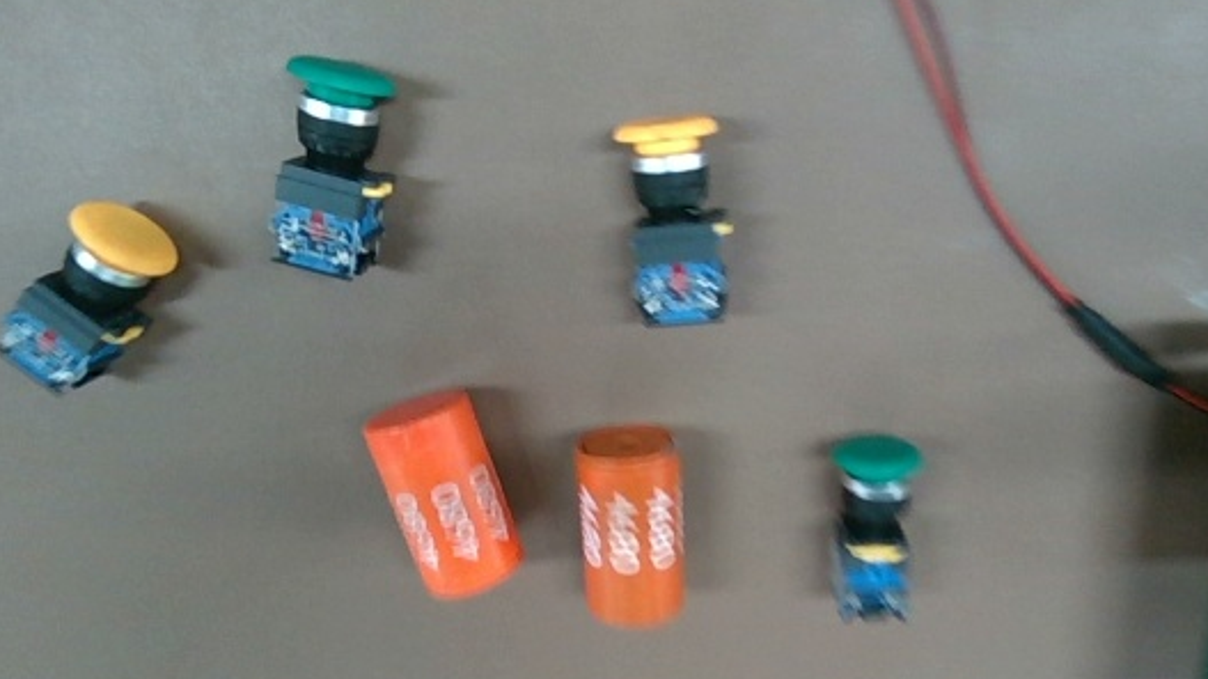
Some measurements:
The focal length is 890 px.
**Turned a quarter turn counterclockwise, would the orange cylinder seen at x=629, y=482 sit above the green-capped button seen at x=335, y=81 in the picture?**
yes

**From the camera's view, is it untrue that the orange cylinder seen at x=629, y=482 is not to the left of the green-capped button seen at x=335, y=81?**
no

